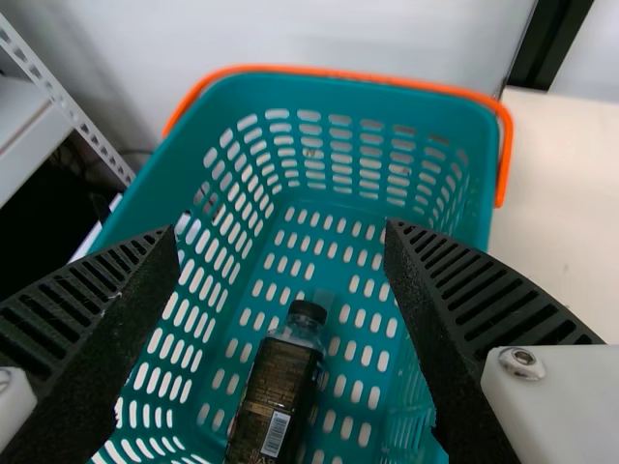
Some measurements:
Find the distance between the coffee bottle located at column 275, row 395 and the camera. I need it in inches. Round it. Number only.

13

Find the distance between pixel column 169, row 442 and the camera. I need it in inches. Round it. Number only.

14

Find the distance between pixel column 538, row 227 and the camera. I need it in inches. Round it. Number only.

12

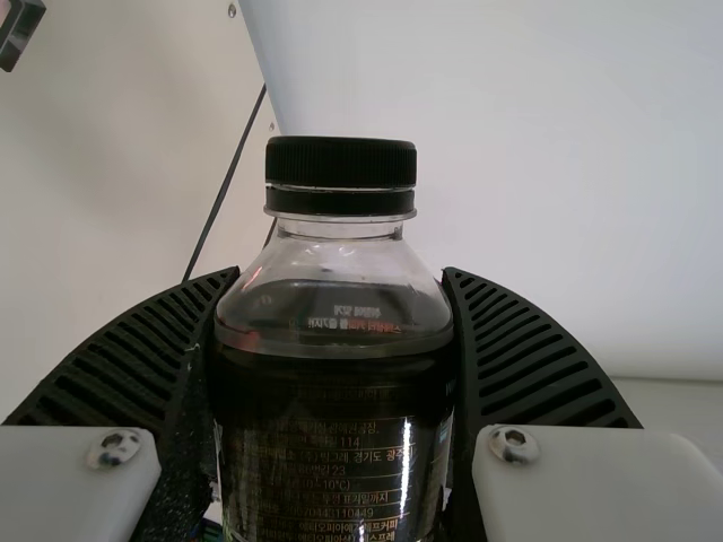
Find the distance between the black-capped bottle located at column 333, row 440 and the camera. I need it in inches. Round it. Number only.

3

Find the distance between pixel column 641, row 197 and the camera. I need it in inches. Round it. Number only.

27

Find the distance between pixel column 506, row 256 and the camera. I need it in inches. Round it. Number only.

36

